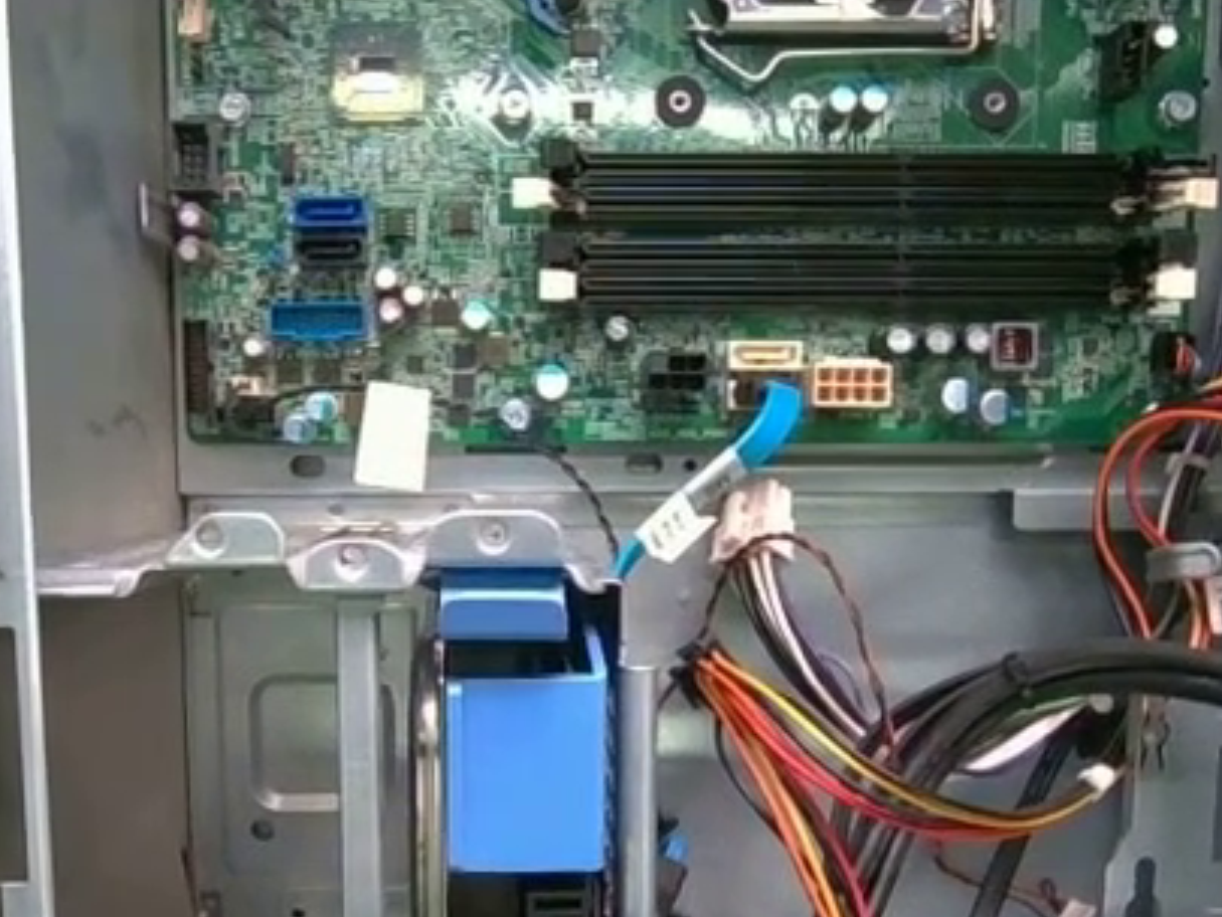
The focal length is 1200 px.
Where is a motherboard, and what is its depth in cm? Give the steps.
Pixel: (589, 152)
Endpoints: (176, 155), (1199, 155)
Apparent span = 1199 − 176 = 1023 px
Physical span ≈ 24.4 cm
Distance from the camera = focal length × physical span / apparent span = 1200 × 24.4 / 1023 = 28.6 cm
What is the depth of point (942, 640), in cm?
31.2
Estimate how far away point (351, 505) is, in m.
0.301
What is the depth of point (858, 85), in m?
0.285
